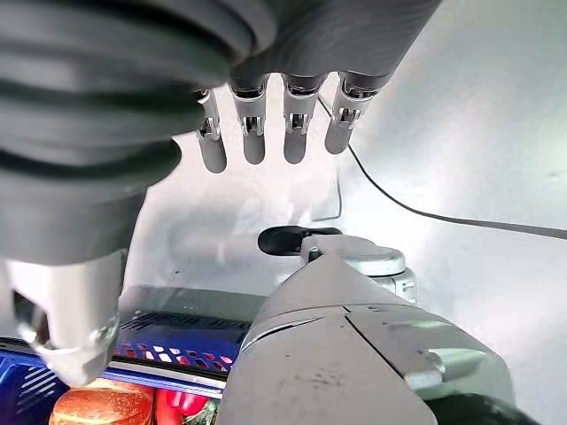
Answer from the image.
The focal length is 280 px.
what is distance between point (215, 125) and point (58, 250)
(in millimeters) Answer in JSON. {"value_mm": 125}
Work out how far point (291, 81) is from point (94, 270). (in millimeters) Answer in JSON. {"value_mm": 115}
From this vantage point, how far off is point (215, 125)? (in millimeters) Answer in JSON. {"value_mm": 165}
